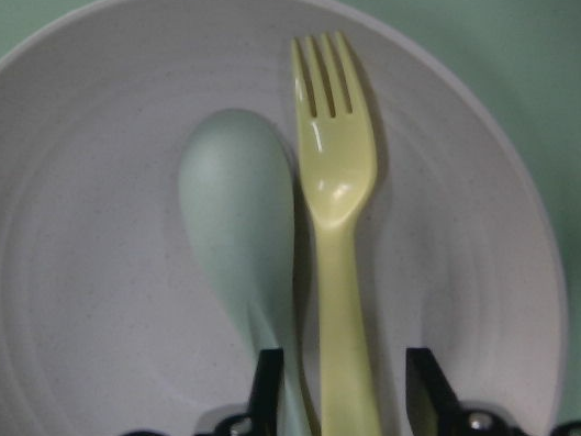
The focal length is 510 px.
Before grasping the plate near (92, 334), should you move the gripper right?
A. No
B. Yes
A.
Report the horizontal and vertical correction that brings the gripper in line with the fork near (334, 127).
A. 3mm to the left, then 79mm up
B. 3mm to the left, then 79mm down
A.
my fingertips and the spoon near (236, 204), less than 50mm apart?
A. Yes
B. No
B.
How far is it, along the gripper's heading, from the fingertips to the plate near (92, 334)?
16mm
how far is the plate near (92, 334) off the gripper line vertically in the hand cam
8mm up
